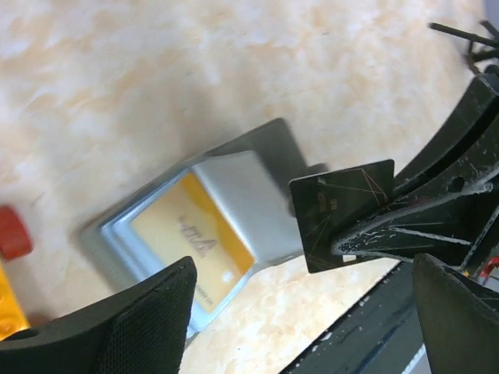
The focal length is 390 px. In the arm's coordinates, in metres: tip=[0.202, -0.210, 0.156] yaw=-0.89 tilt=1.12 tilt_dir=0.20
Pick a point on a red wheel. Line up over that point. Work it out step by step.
Red wheel: at (3, 224)
Where the gripper would land: (163, 251)
Error right in the image: about -0.084 m
Error up in the image: about 0.015 m
Image right, in the arm's axes = (cos(yaw), sin(yaw)) = (cos(-0.89), sin(-0.89)) = (0.629, -0.777)
Image up, in the arm's axes = (-sin(yaw), cos(yaw)) = (0.777, 0.629)
Move = error right * image right + error up * image up = -0.084 * (0.629, -0.777) + 0.015 * (0.777, 0.629) = (-0.041, 0.075) m
Target = tip + move = (0.202, -0.210) + (-0.041, 0.075) = (0.161, -0.135) m
Length of the move = sqrt((-0.041)^2 + 0.075^2) = 0.085 m
Lined up before the move (within 0.02 m)? 0.085 >= 0.02, so no
